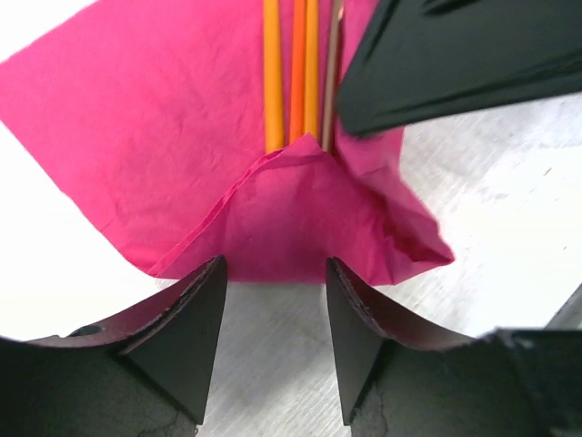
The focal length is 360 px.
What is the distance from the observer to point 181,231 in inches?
6.01

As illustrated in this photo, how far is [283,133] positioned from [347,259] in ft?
0.206

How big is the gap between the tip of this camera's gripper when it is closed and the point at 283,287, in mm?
17

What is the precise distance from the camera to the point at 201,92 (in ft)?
0.508

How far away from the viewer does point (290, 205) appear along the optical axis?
15.1 centimetres

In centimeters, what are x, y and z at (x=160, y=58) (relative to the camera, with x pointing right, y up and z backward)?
(-5.5, 7.0, -15.3)

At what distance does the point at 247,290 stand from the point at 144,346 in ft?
0.310

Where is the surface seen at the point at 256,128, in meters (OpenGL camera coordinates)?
(-0.014, 0.042, -0.159)

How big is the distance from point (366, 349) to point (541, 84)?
62 millimetres

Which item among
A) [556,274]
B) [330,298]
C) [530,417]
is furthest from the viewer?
[556,274]

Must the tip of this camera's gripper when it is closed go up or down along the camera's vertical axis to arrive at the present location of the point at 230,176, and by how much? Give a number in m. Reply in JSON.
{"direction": "up", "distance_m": 0.037}

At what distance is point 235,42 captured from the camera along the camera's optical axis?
157 millimetres

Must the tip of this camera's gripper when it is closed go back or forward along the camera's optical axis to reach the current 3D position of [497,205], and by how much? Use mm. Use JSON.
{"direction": "forward", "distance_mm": 30}

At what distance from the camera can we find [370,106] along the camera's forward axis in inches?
3.71

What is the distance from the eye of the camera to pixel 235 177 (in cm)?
15.7

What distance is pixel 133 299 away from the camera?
0.152m

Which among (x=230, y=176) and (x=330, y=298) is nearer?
(x=330, y=298)

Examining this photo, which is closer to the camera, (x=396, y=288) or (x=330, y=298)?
(x=330, y=298)

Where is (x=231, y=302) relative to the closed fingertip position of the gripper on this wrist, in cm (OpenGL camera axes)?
(-2.1, -1.8, -0.9)

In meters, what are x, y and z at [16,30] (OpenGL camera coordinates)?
(-0.112, 0.079, -0.146)

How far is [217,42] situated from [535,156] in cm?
16.7

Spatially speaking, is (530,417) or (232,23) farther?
(232,23)

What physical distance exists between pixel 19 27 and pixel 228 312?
0.482ft

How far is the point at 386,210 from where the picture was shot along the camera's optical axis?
155 mm

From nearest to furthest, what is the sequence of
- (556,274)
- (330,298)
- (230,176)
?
1. (330,298)
2. (230,176)
3. (556,274)

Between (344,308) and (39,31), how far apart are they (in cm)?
16.4

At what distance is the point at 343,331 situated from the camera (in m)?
0.103
